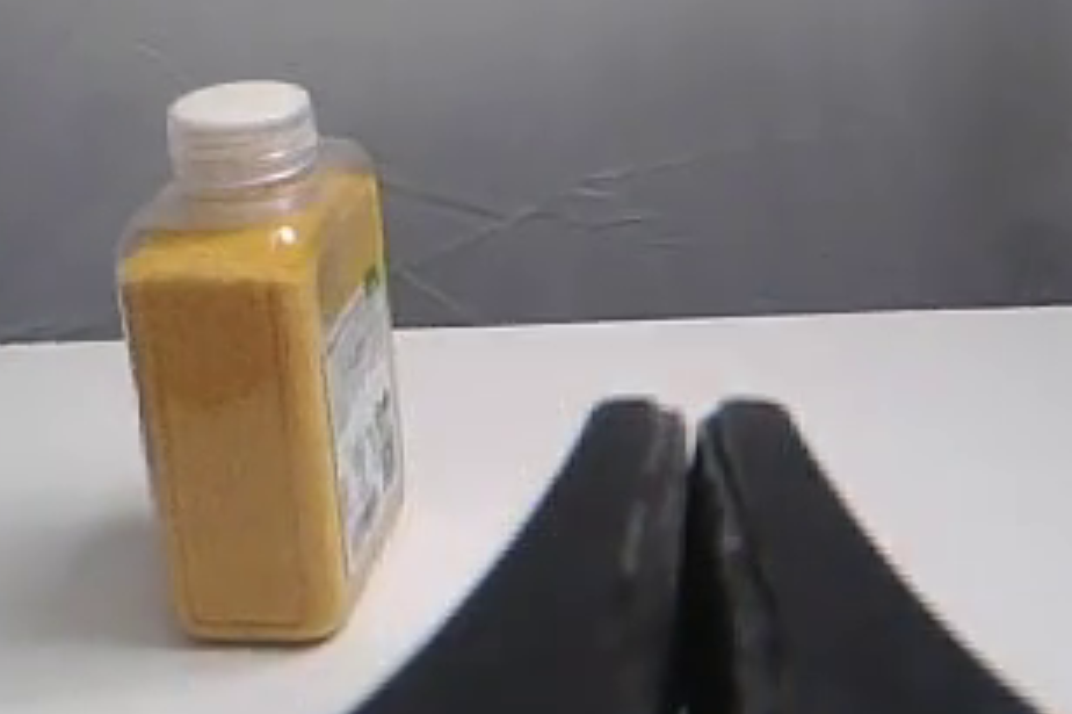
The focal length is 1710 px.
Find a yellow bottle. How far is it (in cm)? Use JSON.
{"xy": [259, 377], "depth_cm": 47.7}
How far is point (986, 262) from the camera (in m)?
0.94
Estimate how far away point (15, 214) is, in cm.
94.1
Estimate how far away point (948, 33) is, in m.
0.89
